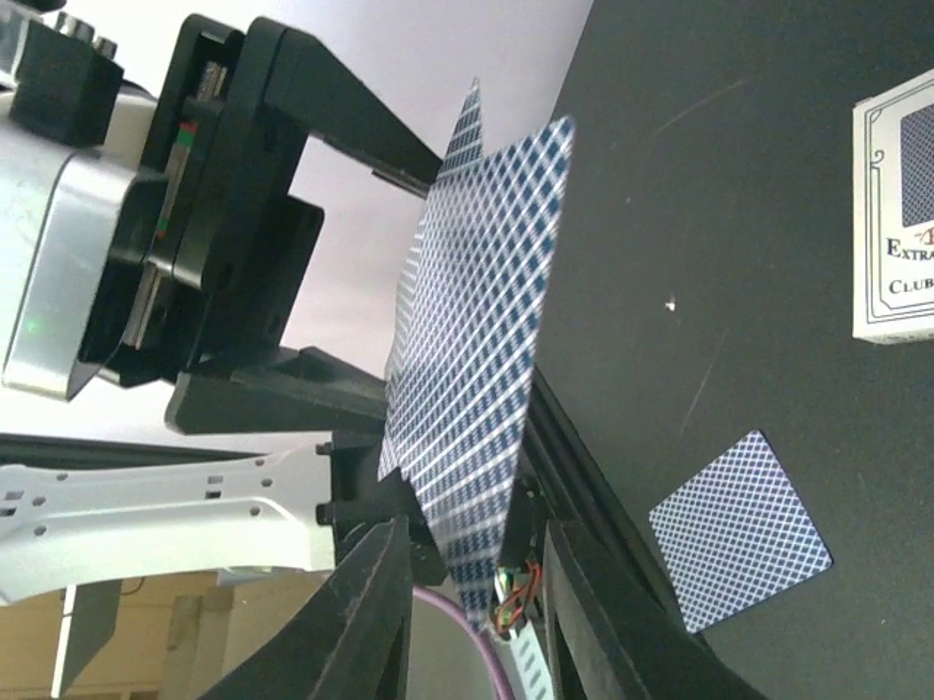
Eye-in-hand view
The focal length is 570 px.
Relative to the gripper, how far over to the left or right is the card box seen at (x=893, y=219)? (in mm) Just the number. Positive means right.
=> +142
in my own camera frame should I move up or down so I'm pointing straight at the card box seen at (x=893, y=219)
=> up
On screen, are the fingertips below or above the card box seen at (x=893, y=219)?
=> below
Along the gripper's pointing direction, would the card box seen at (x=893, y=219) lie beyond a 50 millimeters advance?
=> yes
